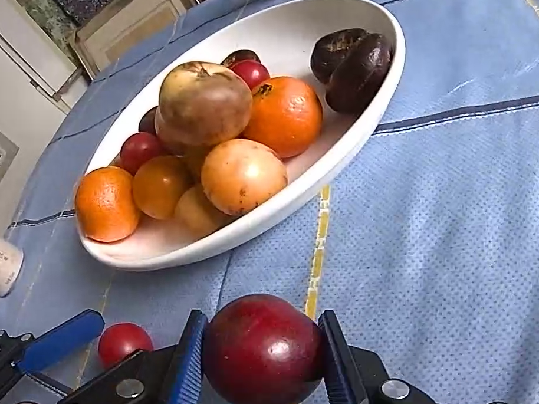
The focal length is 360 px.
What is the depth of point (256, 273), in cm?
18.0
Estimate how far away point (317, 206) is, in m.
0.18
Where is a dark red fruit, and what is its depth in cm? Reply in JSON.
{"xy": [262, 352], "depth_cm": 10.2}
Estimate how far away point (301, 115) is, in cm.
17.4
